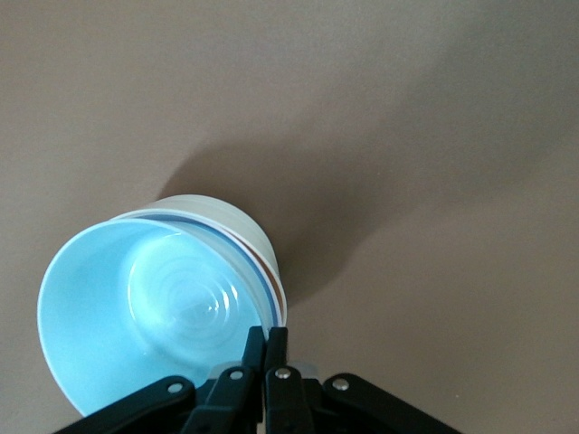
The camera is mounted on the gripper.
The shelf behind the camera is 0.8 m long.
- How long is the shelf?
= 0.8 m
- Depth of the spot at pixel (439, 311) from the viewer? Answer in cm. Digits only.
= 22.9
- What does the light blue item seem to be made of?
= It seems to be made of smooth plastic.
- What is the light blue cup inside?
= It is nested inside other cups, with a whitish one on the outside.
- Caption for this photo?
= A black gripper at a stack of nested cups on a plain beige surface.
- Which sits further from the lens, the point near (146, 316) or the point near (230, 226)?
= point near (146, 316)
